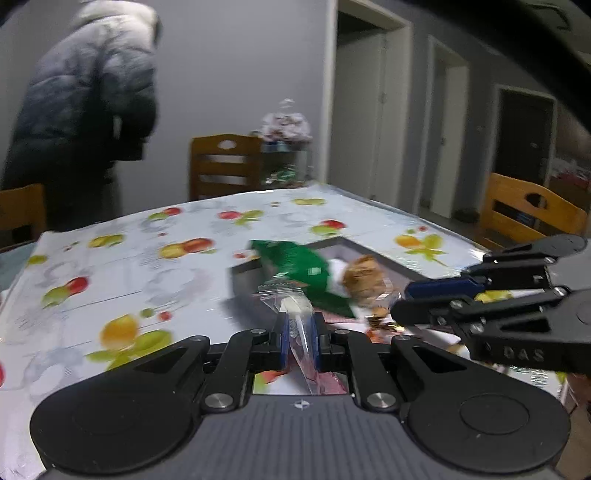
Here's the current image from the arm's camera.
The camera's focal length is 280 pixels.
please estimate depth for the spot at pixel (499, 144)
The depth is 291.3 cm.
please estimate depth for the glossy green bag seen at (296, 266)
The depth is 26.5 cm.
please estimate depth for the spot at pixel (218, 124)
The depth is 137.5 cm.
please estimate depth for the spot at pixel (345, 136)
The depth is 260.6 cm.
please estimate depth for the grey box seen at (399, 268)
The depth is 35.7 cm.
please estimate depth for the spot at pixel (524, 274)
The depth is 13.6 cm.
